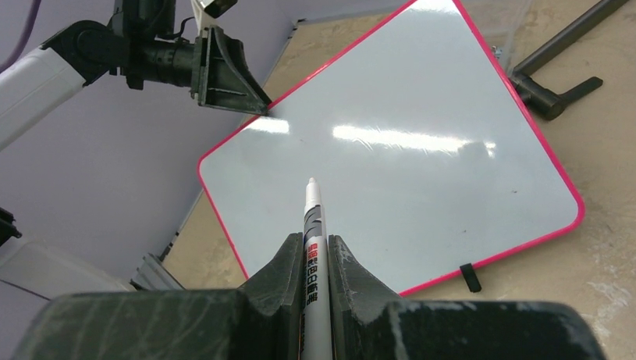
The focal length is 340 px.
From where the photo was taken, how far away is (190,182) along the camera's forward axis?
87.1cm

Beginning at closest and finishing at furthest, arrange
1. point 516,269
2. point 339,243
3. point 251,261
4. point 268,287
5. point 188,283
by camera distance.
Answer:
point 268,287 < point 339,243 < point 516,269 < point 251,261 < point 188,283

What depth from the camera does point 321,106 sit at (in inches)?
17.01

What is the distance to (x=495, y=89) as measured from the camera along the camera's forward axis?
1.156 ft

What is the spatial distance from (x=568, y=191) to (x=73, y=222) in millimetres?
859

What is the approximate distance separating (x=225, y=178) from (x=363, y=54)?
259mm

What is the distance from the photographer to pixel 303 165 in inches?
17.69

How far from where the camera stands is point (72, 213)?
707 millimetres

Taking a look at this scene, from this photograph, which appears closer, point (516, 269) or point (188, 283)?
point (516, 269)

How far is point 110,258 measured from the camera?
0.778 meters

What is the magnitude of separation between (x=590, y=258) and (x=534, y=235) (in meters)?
0.060

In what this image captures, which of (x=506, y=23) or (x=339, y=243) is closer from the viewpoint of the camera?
(x=339, y=243)

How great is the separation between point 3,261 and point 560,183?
62.4 centimetres

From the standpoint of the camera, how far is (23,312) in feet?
2.240

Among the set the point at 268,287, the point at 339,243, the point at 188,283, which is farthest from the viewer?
the point at 188,283

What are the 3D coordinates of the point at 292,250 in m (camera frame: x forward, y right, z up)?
(0.113, -0.009, -0.023)

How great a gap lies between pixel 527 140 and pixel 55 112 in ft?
2.590

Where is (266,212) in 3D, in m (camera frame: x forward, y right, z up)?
(0.478, -0.072, -0.045)

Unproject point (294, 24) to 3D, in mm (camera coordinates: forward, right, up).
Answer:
(949, -65, 433)

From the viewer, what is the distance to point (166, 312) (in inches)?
1.29

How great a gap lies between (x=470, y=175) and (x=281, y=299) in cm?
34.4

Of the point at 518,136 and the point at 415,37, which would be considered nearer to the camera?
the point at 518,136

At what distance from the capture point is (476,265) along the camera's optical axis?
0.372 metres
